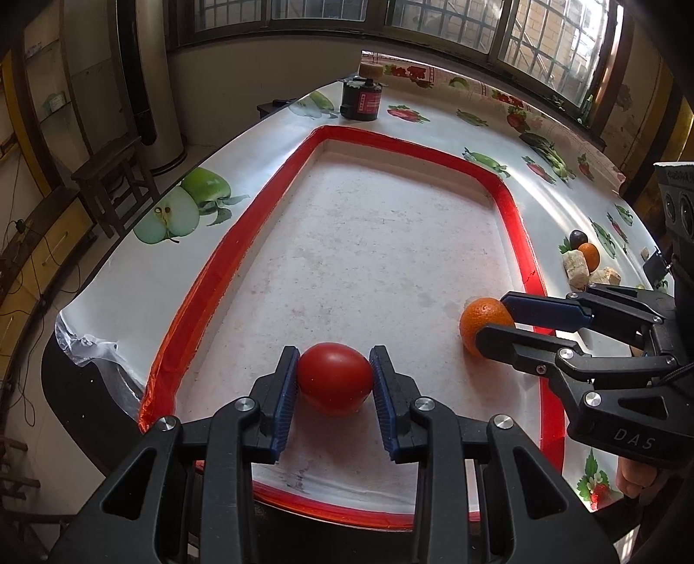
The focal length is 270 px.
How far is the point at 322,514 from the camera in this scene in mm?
70

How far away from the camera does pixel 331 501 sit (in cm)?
9.2

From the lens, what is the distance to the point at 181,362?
0.11 metres

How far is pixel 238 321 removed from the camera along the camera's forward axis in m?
0.14

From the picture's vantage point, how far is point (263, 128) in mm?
261

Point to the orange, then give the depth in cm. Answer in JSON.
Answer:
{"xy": [483, 323], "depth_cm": 12.5}

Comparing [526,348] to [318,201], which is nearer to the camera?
[526,348]

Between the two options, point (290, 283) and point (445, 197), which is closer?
point (290, 283)

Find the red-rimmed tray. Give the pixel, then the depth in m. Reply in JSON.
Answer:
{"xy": [517, 226], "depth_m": 0.194}

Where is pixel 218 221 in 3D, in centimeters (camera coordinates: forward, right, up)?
(19.3, -9.0, 5.0)

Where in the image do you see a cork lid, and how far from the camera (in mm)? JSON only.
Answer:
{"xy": [371, 70], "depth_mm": 280}

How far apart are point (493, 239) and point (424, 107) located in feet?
1.26

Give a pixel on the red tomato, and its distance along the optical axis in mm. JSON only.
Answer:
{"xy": [335, 378], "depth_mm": 99}

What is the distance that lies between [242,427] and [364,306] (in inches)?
4.13

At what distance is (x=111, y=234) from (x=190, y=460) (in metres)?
1.68

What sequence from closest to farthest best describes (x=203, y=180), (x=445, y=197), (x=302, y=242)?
(x=302, y=242) → (x=203, y=180) → (x=445, y=197)

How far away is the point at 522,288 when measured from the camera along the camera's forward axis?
0.561 feet

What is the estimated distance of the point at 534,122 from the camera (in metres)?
0.45

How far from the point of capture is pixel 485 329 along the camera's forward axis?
117mm

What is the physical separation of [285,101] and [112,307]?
4.207 ft

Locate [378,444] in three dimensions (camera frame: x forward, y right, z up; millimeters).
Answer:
(113, 22, -78)
